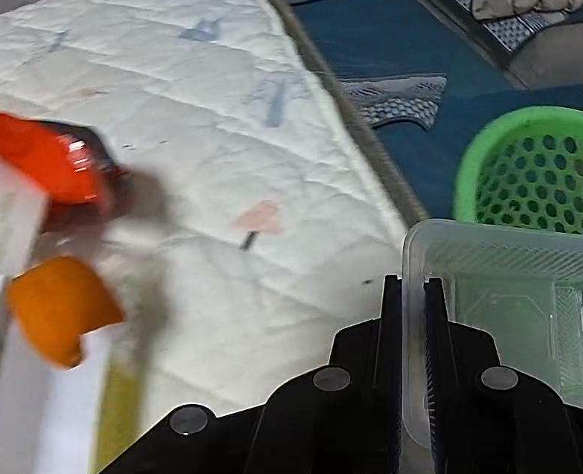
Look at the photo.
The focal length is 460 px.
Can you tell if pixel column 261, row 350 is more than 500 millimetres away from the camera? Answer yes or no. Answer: no
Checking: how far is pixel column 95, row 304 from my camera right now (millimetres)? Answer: around 160 millimetres
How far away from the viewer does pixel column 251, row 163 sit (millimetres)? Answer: around 281 millimetres
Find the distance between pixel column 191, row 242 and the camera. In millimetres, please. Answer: around 247 millimetres
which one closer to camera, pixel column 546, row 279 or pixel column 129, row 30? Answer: pixel column 546, row 279
